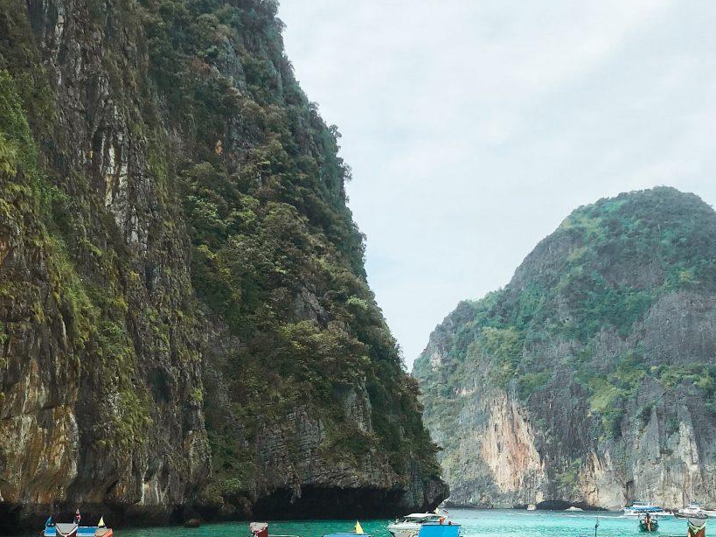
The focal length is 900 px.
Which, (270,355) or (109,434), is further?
(270,355)

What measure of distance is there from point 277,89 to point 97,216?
3380 centimetres

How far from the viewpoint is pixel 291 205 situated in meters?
71.2

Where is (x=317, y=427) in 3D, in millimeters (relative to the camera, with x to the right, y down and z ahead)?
(-2735, 10985, 62152)

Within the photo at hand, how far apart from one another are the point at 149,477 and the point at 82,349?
9437 millimetres

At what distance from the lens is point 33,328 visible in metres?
35.8

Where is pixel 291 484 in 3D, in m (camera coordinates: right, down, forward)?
(-4.41, 14.48, 60.33)

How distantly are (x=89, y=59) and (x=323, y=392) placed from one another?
27.0 meters

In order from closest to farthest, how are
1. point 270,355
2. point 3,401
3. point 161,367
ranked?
point 3,401 → point 161,367 → point 270,355

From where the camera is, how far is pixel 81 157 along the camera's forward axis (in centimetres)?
4929

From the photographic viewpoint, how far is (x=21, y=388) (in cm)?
3494

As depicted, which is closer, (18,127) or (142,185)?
(18,127)

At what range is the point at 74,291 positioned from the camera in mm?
41346

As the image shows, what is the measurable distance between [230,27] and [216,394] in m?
31.6

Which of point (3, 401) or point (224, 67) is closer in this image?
point (3, 401)

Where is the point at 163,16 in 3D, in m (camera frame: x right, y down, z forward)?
(-14.48, -18.92, 69.80)

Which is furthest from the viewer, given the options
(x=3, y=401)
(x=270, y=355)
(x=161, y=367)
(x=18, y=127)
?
(x=270, y=355)

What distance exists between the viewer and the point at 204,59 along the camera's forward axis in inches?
2810

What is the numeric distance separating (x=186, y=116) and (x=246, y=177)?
615 cm

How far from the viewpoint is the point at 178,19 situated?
233 ft

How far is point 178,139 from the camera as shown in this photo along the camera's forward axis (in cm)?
6725

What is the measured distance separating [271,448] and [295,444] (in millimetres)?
1628

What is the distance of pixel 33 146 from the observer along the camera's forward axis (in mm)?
41575
